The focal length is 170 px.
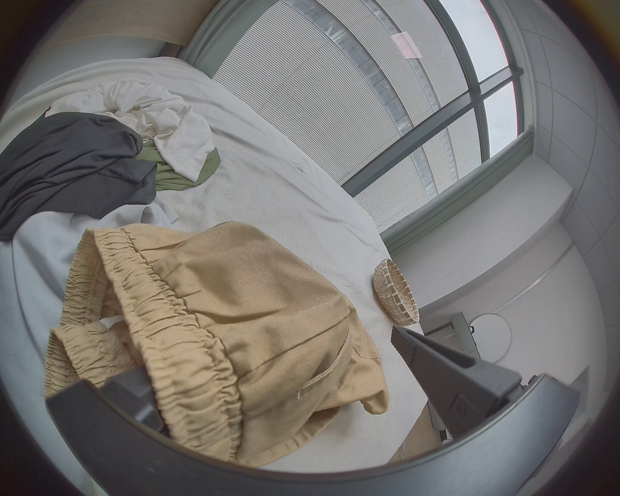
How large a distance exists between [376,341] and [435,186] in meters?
1.82

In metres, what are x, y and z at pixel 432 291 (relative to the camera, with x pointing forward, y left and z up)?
(1.557, -1.354, -0.477)

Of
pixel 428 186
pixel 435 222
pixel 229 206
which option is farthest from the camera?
pixel 435 222

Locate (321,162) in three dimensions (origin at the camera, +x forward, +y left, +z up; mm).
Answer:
(1267, -99, 694)

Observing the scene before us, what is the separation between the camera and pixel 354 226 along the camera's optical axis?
82.9 cm

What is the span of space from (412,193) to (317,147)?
3.519 feet

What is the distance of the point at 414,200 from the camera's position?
5.164ft

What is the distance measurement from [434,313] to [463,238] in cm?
115.2

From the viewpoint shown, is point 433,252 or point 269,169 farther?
point 433,252

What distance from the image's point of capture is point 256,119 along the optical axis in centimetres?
64.9

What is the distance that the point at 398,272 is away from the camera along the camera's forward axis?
687 millimetres

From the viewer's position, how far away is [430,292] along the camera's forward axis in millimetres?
1573

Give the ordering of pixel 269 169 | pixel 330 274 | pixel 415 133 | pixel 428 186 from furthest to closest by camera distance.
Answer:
pixel 428 186 → pixel 415 133 → pixel 269 169 → pixel 330 274

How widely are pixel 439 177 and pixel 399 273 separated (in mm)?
1437

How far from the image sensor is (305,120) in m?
1.00

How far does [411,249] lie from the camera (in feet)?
6.13

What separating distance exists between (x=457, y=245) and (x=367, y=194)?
122.1 centimetres

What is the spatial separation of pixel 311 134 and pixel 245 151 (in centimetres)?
89.5

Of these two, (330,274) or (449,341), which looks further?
(449,341)

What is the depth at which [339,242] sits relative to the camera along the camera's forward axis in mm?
545

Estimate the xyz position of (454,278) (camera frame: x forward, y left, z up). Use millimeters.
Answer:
(1433, -1557, -323)

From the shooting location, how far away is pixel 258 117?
0.71 meters

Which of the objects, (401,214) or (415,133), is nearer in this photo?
(415,133)
